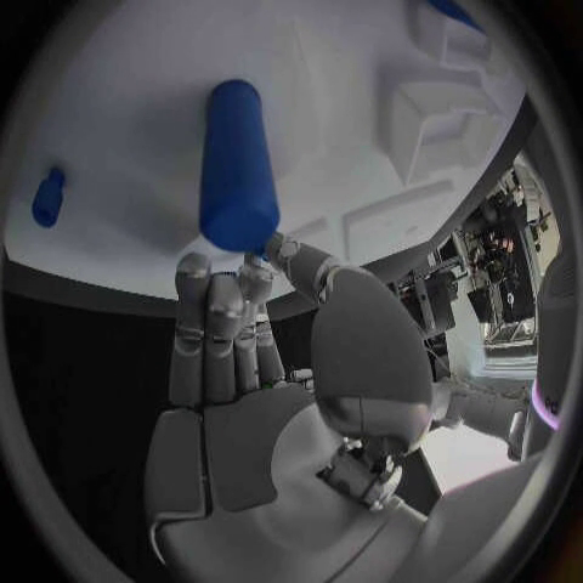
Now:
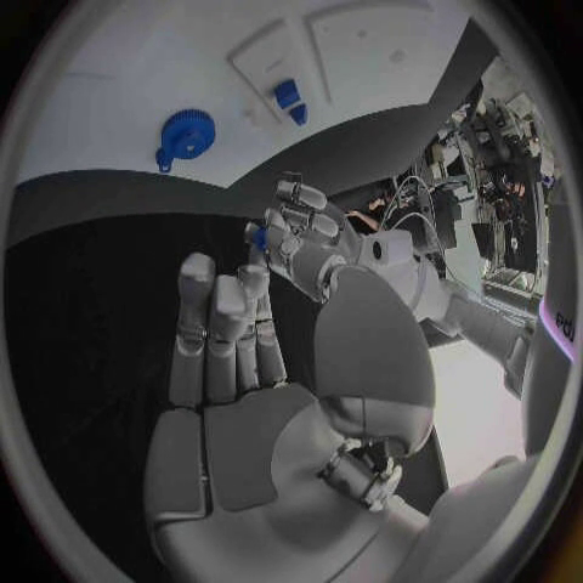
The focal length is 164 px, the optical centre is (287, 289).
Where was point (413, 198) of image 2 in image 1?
[411, 287]
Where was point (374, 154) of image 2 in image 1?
[378, 276]
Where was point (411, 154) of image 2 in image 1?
[410, 266]
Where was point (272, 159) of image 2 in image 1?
[290, 293]
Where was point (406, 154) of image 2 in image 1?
[406, 269]
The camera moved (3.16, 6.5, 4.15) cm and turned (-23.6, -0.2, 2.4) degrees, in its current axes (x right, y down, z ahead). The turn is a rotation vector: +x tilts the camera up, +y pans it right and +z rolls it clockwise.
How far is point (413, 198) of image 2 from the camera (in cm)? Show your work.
Same point in image 1: (411, 287)
Lens distortion: too large to triangulate
Depth by eye: about 92.8 cm
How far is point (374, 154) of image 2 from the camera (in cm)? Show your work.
Same point in image 1: (378, 276)
Lens distortion: too large to triangulate
Depth by eye: about 31.0 cm
